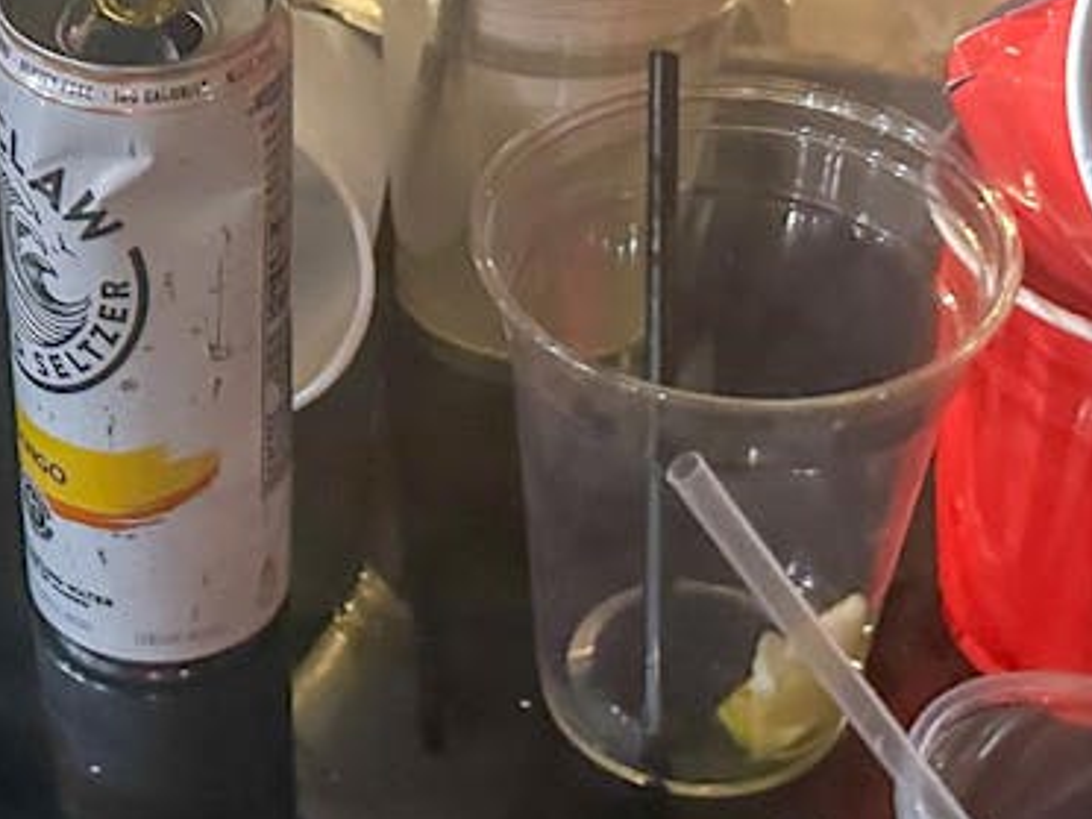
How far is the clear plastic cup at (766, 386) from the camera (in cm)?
62.8
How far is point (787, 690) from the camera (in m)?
0.610
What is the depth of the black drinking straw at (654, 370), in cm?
60.5
